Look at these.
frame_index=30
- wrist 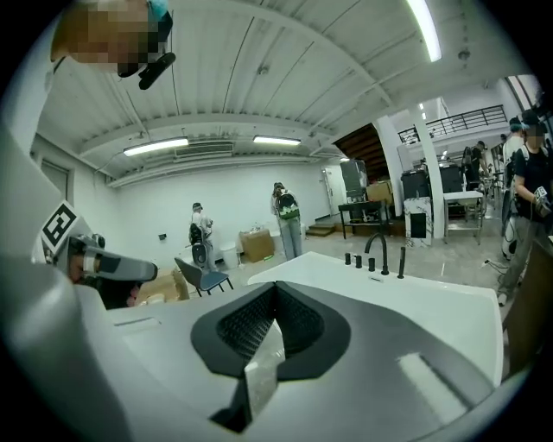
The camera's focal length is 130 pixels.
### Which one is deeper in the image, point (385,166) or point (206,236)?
point (385,166)

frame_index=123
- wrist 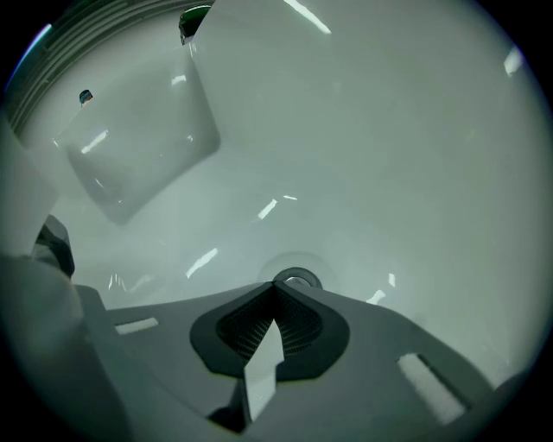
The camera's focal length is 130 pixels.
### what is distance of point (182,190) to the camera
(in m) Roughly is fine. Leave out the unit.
0.4

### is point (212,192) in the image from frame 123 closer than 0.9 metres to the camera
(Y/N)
Y

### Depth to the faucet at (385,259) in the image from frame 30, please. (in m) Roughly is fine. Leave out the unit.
0.6

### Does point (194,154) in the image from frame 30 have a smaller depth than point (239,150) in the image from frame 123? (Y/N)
N

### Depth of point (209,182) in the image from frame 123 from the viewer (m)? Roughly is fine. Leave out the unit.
0.4

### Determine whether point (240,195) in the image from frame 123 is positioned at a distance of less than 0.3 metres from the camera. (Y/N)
N

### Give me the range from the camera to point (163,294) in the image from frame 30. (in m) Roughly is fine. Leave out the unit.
1.0

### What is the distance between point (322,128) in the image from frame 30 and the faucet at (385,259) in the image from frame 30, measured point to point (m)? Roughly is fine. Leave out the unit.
3.4

